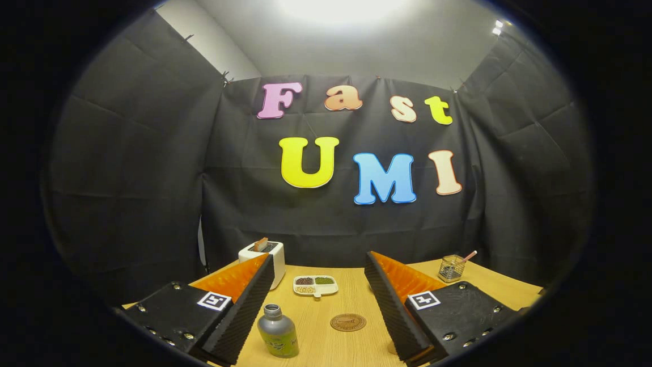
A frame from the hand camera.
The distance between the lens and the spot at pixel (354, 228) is 91 centimeters.
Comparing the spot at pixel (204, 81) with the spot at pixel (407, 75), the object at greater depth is the spot at pixel (407, 75).
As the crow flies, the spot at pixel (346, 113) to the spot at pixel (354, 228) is 75 centimeters.
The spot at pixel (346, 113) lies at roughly 104 centimeters from the camera.
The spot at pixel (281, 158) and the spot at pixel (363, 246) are 68 centimeters apart.
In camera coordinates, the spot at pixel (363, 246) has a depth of 89 centimeters.
